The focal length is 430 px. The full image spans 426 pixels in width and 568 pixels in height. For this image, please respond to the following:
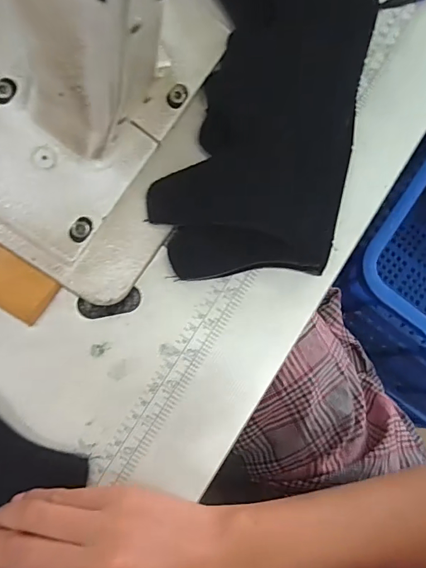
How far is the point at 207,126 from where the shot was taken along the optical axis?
30.9 centimetres

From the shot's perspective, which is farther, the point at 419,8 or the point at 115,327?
the point at 419,8

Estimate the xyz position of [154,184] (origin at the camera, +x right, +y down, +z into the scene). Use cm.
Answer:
(-3.9, -6.6, 29.7)

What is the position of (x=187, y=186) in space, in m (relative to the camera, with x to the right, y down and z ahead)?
(-0.018, -0.065, 0.302)

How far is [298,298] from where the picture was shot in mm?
302

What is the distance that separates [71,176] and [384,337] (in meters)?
0.481

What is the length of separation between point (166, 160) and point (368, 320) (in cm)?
39.3

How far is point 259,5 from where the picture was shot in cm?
32.4

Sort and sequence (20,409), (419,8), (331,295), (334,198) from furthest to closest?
(331,295)
(419,8)
(334,198)
(20,409)

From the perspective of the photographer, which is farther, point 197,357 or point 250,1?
point 250,1

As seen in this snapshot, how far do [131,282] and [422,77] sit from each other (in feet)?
0.879

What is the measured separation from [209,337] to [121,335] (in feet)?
0.192

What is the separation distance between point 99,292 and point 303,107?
0.643ft

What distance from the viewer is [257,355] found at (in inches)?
11.44

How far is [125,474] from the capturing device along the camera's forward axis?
268 millimetres

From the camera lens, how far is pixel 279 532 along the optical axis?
0.831ft

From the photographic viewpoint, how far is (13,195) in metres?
0.276

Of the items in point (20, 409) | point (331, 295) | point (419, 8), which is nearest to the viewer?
point (20, 409)

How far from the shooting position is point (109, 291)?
28.8 cm

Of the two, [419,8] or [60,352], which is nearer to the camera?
[60,352]

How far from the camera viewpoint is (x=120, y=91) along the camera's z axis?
24.1 centimetres

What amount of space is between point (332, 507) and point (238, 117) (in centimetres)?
27.0

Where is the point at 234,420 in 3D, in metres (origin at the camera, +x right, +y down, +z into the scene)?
(0.014, 0.092, 0.280)
